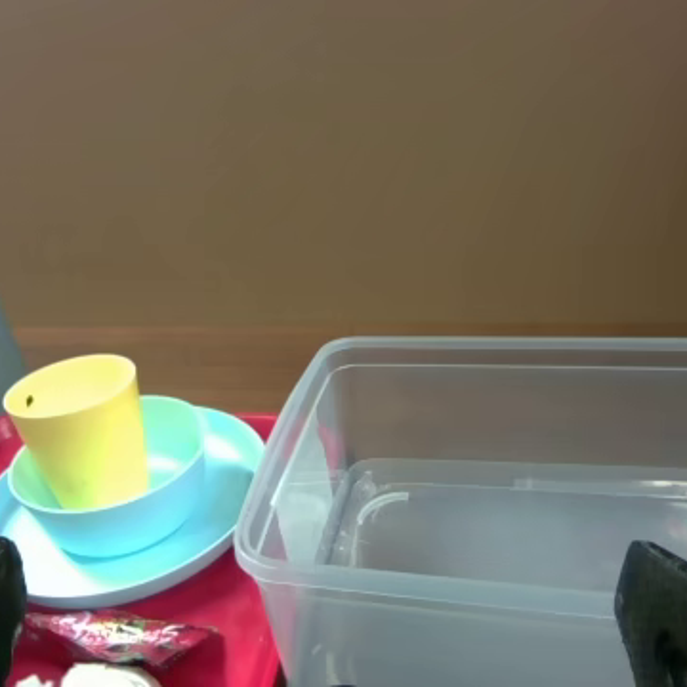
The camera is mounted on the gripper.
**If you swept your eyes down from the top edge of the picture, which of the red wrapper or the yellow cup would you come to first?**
the yellow cup

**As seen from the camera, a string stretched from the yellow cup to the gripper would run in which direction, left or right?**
right

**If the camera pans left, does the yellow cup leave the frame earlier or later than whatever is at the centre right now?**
later

